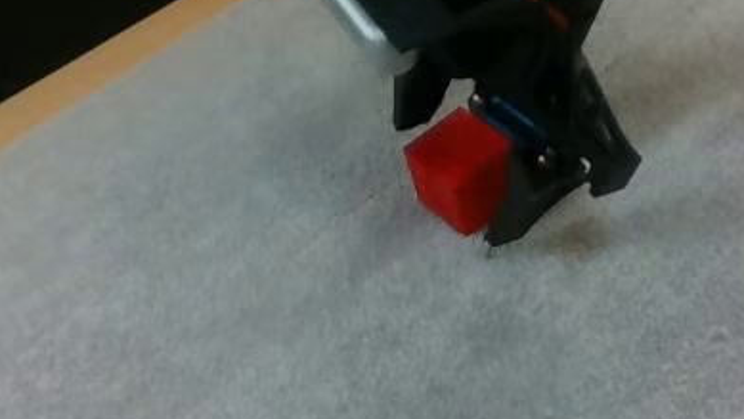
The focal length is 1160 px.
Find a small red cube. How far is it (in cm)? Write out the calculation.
Pixel: (459, 159)
Edges: (421, 135), (502, 199)
Span in pixels = √((502 − 421)² + (199 − 135)²) = 103 px
True span ≈ 5.0 cm
Depth = focal length × true span ÷ span in pixels = 1160 × 5.0 ÷ 103 = 56.3 cm
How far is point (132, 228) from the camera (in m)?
0.61
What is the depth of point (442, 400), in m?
0.51
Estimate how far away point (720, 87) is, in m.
0.61
